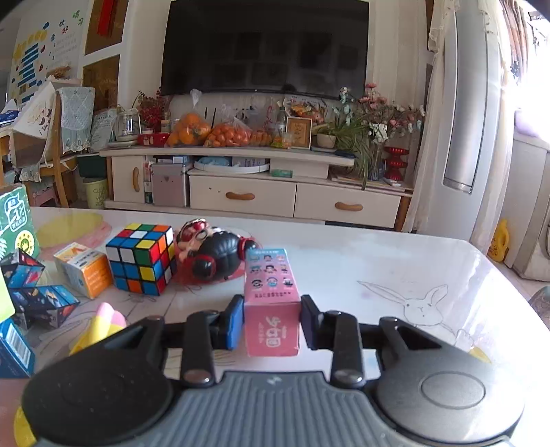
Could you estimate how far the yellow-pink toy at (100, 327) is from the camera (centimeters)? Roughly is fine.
13 centimeters
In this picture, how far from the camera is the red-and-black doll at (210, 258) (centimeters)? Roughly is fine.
20 centimeters
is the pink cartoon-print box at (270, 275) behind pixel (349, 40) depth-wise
no
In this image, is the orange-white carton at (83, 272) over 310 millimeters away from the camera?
no
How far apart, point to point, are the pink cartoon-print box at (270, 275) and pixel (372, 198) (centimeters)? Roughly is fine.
114 centimeters
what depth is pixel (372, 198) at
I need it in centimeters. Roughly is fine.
116 centimeters
